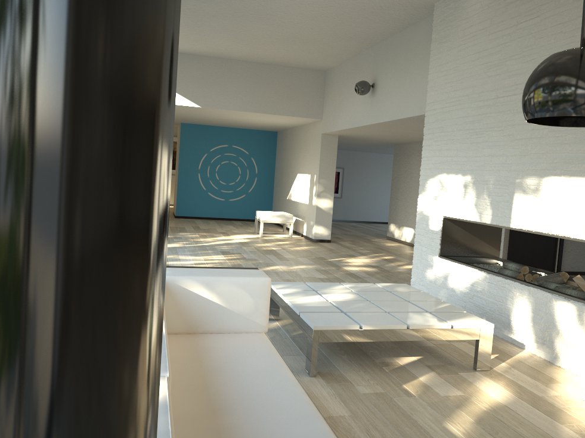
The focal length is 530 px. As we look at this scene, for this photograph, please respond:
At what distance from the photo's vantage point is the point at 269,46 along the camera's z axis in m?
7.76

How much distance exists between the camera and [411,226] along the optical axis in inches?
394

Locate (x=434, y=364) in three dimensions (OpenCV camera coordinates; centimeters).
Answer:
(93, 95, 348)

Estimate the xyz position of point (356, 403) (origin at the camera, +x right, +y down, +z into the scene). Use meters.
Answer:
(0.34, 0.97, 2.80)

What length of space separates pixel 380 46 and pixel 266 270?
11.1ft

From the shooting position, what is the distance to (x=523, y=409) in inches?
113

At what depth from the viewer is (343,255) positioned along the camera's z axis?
8170mm

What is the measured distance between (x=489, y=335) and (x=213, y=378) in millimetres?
2087

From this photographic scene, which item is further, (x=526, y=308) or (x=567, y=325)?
(x=526, y=308)

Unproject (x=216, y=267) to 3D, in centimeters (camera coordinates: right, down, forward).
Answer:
(-41, 26, 287)

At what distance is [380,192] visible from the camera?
14687 mm

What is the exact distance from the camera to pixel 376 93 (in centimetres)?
715

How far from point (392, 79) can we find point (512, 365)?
4164 millimetres

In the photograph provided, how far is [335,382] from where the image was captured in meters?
3.05

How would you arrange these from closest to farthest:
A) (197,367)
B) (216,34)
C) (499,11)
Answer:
1. (197,367)
2. (499,11)
3. (216,34)

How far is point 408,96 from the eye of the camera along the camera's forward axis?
6240 millimetres

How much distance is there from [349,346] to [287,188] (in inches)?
313

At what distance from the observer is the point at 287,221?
9905mm

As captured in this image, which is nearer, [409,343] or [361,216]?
[409,343]

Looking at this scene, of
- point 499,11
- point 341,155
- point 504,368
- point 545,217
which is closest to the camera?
point 504,368

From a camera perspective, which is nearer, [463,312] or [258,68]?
[463,312]

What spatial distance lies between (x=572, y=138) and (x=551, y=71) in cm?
254

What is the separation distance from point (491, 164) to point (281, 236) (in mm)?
5851
